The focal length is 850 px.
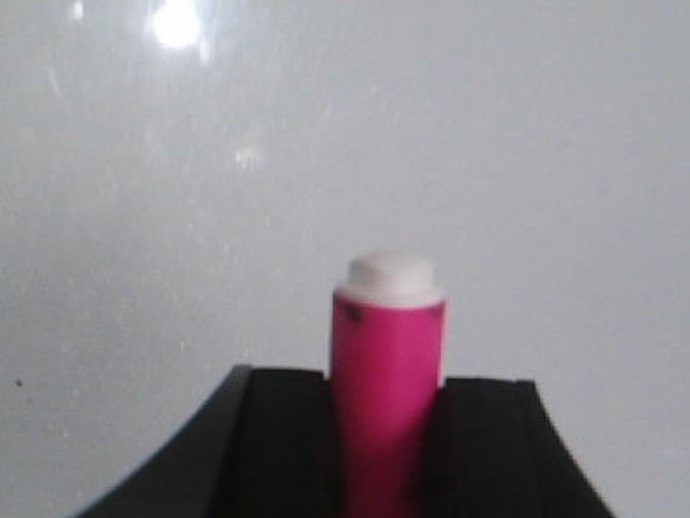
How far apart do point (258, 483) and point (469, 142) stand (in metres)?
0.193

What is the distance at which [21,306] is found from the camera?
250 millimetres

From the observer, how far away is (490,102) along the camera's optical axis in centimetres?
27.3

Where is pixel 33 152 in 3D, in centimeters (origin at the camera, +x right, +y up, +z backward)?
(-9.2, 3.2, -25.9)

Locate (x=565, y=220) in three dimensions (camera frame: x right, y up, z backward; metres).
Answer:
(0.070, 0.012, -0.267)

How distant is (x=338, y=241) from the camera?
261mm

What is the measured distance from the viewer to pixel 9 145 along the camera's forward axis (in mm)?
259

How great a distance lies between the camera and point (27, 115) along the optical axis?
10.28 inches

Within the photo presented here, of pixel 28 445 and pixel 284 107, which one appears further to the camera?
pixel 284 107

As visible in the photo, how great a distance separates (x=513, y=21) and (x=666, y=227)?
8.3 cm

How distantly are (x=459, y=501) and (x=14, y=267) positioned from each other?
0.198 metres

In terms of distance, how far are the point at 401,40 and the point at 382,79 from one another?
0.048 ft

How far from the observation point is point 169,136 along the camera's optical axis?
26.3cm

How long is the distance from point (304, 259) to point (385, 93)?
0.060m

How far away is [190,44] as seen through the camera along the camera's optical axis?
0.269 m

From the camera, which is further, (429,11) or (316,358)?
(429,11)

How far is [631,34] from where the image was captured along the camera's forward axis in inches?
11.04

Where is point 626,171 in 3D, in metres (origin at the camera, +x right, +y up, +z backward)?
(0.091, 0.028, -0.271)

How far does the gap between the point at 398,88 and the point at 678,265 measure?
10.5 centimetres

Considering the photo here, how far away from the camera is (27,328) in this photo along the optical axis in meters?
0.249
